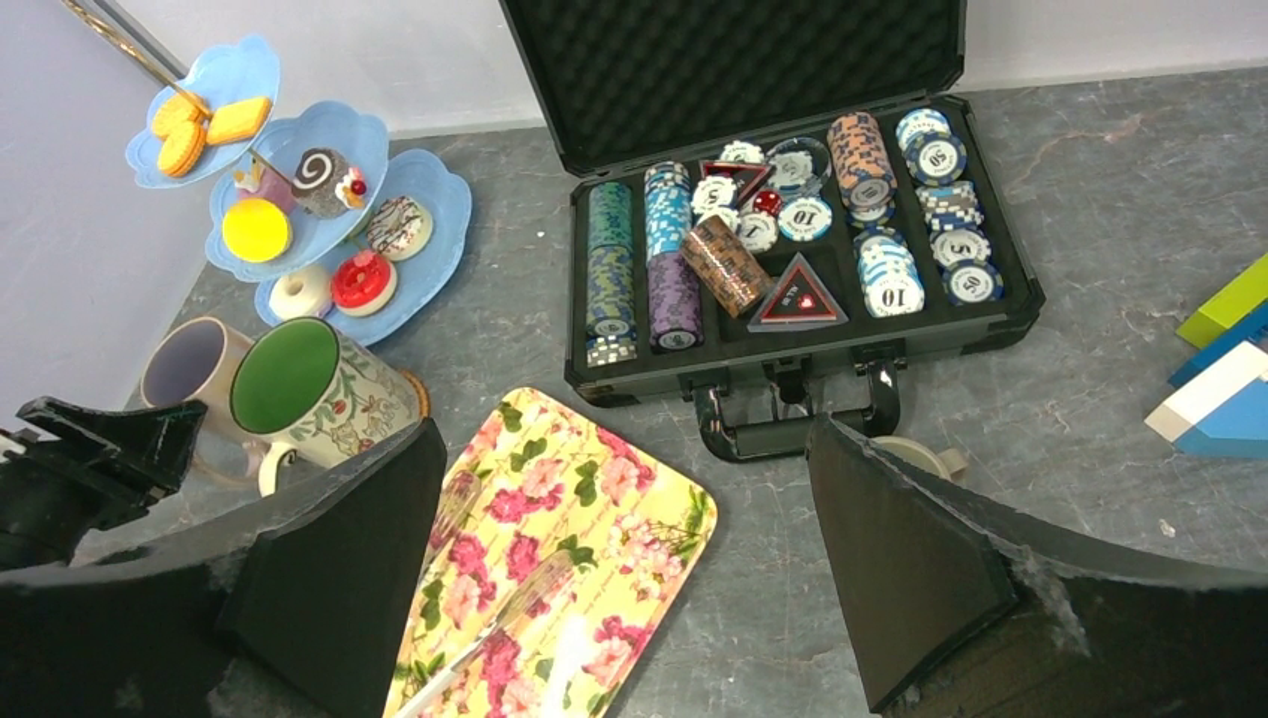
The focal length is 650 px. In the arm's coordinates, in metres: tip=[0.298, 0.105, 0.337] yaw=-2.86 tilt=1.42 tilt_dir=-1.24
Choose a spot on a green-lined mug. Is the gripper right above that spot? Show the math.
Green-lined mug: at (323, 400)
Spot straight below the gripper: (778, 624)
Error right in the image ≈ -0.301 m
Error up in the image ≈ 0.151 m
Image right, in the arm's axes = (cos(yaw), sin(yaw)) = (cos(-2.86), sin(-2.86)) = (-0.961, -0.278)
Image up, in the arm's axes = (-sin(yaw), cos(yaw)) = (0.278, -0.961)
Move = error right × image right + error up × image up = -0.301 × (-0.961, -0.278) + 0.151 × (0.278, -0.961) = (0.331, -0.061) m
New position = tip + move = (0.298, 0.105) + (0.331, -0.061) = (0.629, 0.044) m
Length of the move = √(0.331² + (-0.061)²) = 0.337 m
Lined up (within 0.02 m)? 0.337 ≥ 0.02, so no
